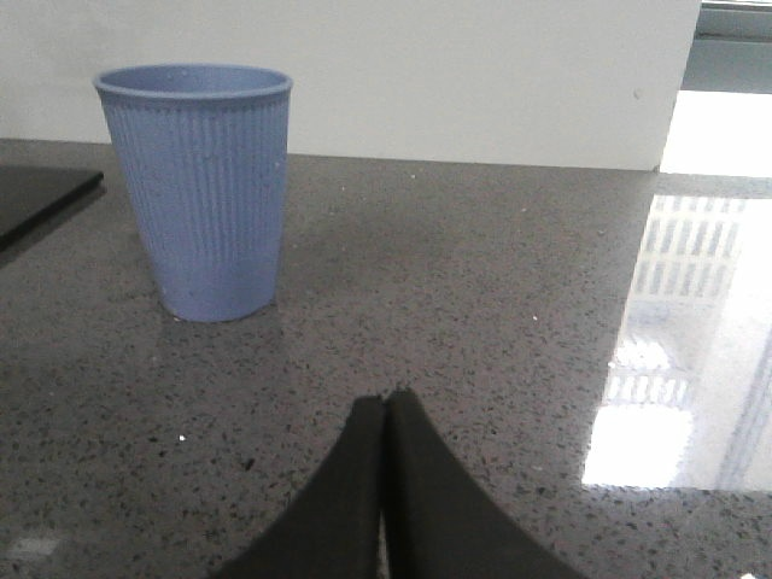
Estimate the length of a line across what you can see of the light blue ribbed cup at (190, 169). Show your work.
Actual size: about 12.3 cm
Endpoints: (186, 318), (193, 65)
Apparent size = sqrt((193 - 186)^2 + (318 - 65)^2) = 253 px
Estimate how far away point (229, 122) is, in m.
0.234
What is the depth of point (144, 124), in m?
0.229
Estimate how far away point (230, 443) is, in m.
0.213
